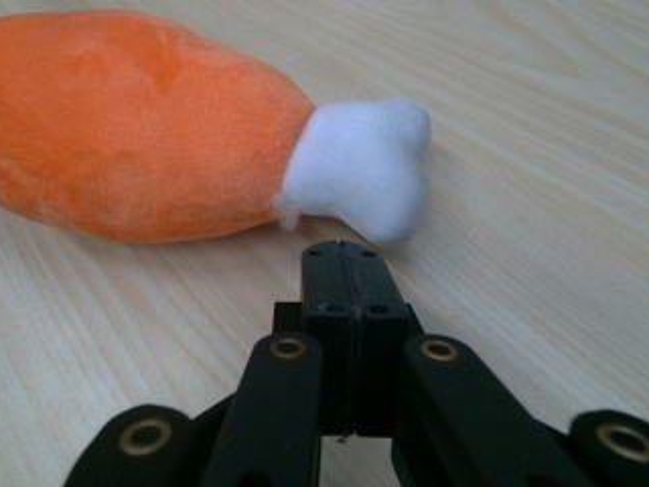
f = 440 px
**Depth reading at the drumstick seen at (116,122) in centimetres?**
10.8 cm.

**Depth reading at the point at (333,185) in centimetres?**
11.3 cm.

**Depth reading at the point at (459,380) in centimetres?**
6.3 cm.

